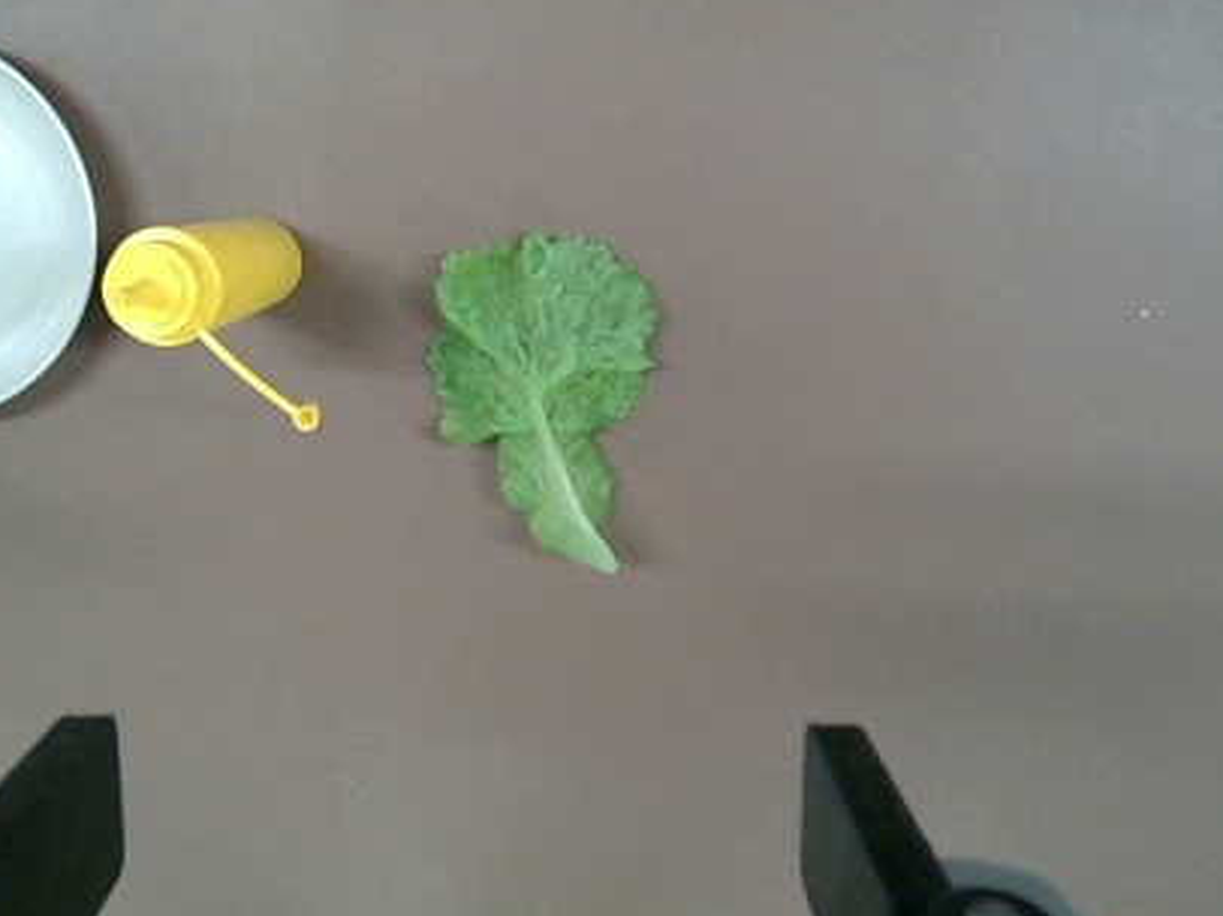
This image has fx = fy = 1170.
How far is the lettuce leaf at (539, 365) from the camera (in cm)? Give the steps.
Actual size ≈ 13.9 cm
Opposite edges: (520, 511), (556, 239)
Size in the image = √((556 − 520)² + (511 − 239)²) = 274 px
Depth = focal length × actual size ÷ size in the image = 1170 × 13.9 ÷ 274 = 59.4 cm
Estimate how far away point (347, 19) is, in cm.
58.4
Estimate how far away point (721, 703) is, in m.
0.632
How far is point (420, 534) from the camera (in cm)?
62.5
